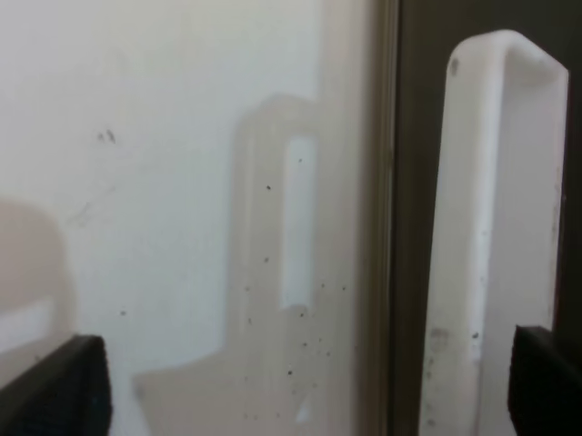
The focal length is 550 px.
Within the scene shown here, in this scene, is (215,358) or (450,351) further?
(215,358)

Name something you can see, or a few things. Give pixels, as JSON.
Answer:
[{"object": "handle", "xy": [496, 228]}]

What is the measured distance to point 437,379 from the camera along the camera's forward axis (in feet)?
0.343

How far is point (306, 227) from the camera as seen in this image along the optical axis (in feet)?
0.514

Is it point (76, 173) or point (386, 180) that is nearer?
point (76, 173)

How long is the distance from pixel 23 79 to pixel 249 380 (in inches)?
3.47

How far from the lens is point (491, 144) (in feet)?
0.339

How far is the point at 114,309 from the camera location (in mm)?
123

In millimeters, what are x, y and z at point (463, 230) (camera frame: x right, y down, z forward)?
(31, 2, 103)

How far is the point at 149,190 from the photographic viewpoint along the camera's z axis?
129mm

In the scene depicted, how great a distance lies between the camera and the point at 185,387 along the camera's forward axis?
133mm

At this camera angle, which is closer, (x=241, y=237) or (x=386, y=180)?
(x=241, y=237)

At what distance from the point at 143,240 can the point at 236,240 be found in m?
0.025

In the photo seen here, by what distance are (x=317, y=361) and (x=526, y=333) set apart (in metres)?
0.064

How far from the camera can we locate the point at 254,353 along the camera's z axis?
0.146 meters

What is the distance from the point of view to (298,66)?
156mm

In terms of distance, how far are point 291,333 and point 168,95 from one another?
7.1 cm

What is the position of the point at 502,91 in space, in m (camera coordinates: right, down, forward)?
(0.039, -0.024, 0.105)
